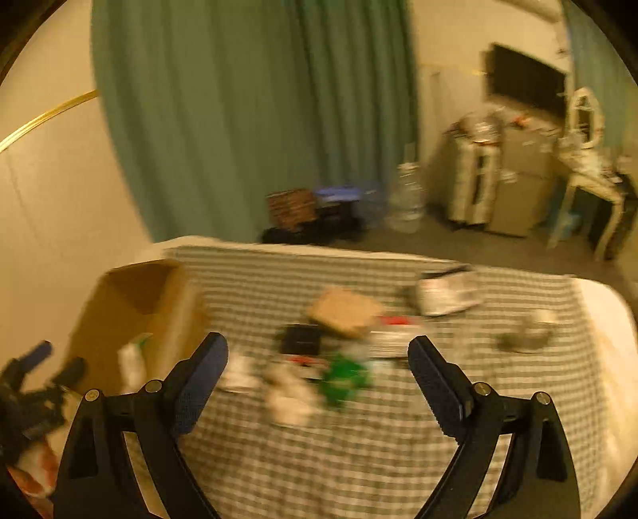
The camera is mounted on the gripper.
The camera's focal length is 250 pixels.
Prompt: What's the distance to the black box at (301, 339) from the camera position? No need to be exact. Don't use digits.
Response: fourteen inches

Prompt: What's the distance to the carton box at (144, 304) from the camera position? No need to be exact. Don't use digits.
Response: seventeen inches

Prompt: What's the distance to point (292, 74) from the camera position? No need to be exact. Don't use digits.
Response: fifty-five inches

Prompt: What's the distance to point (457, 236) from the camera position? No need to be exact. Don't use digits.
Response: fifty-seven inches

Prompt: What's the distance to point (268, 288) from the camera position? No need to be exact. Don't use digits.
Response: nineteen inches

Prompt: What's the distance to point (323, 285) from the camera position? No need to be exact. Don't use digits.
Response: nineteen inches

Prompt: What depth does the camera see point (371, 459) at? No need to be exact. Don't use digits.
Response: ten inches

